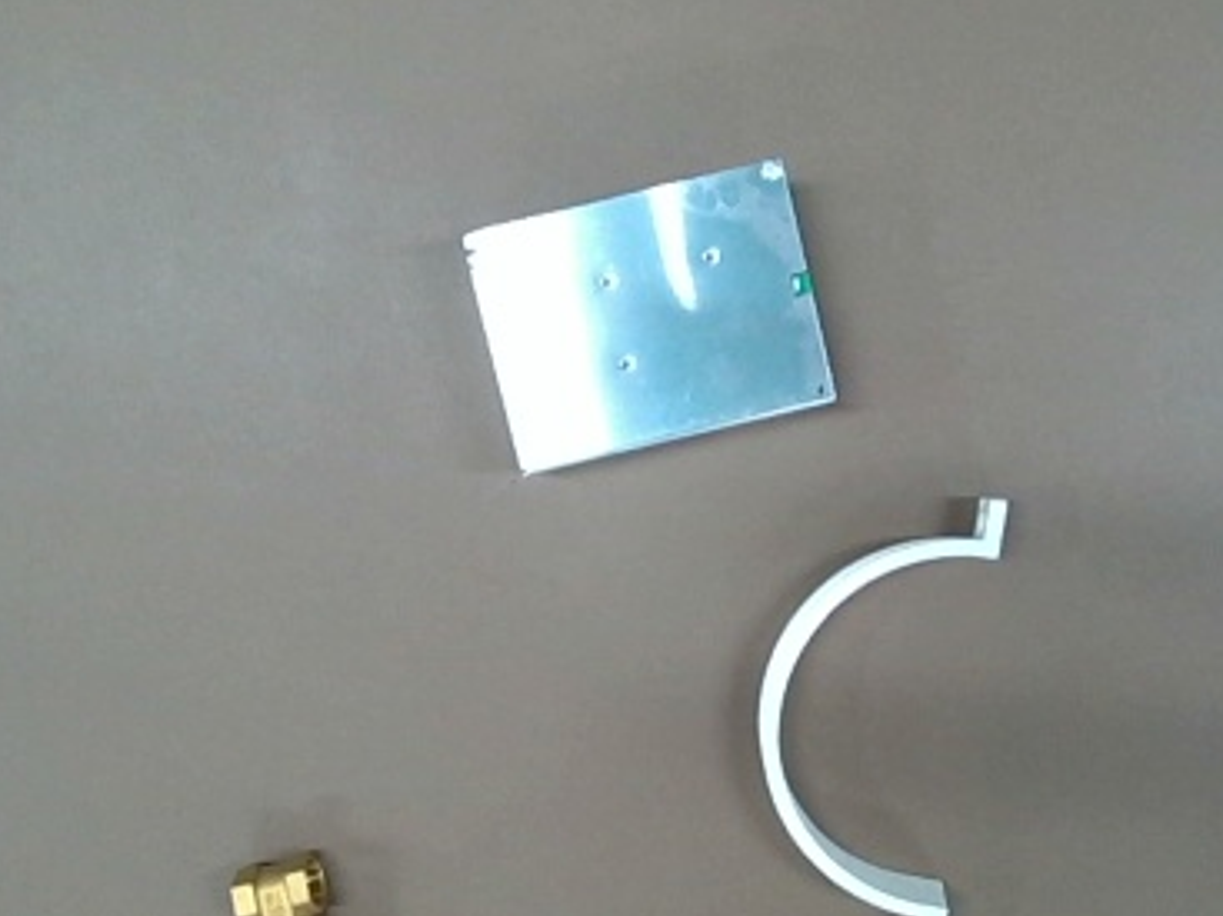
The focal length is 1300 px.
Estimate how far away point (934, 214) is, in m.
0.549
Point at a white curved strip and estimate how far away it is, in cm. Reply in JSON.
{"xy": [901, 894], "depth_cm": 55.6}
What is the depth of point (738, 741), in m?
0.571
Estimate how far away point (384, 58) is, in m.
0.541
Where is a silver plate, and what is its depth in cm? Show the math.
Pixel: (648, 314)
Opposite edges: (490, 355), (811, 279)
Size in the image = √((811 - 490)² + (355 - 279)²) = 330 px
Real size ≈ 13.1 cm
Distance from the camera = focal length × real size / size in the image = 1300 × 13.1 / 330 = 51.6 cm
